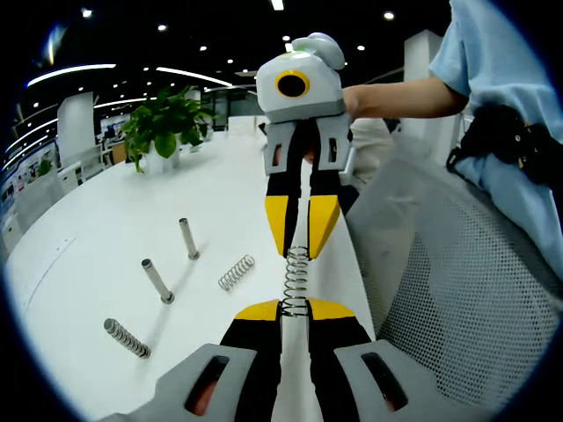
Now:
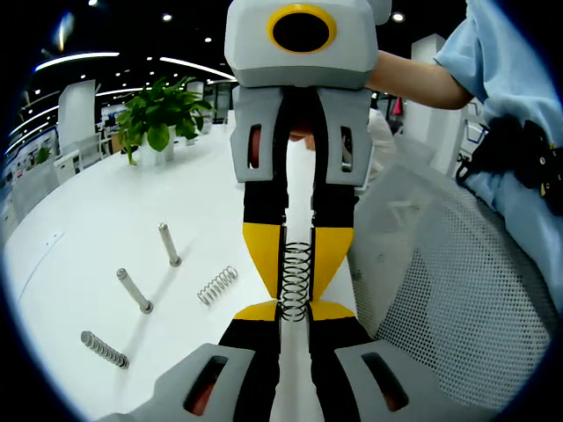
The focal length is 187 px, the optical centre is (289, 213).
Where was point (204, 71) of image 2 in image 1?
[201, 79]
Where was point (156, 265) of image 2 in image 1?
[175, 259]
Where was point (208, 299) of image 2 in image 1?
[228, 285]
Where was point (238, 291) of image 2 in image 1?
[255, 279]
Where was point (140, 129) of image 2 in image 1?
[147, 137]
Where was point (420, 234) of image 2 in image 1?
[418, 219]
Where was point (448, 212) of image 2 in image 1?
[441, 197]
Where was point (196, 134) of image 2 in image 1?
[201, 140]
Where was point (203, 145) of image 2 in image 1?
[207, 151]
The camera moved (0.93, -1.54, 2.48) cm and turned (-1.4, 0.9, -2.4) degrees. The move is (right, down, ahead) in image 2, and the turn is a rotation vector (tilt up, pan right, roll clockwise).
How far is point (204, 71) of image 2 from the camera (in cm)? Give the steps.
In image 1: (201, 79)
Lens distortion: too large to triangulate
Depth by eye ≈ 408.1 cm
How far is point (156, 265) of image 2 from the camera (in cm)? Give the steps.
In image 1: (175, 259)
Lens distortion: too large to triangulate
Depth by eye ≈ 19.4 cm
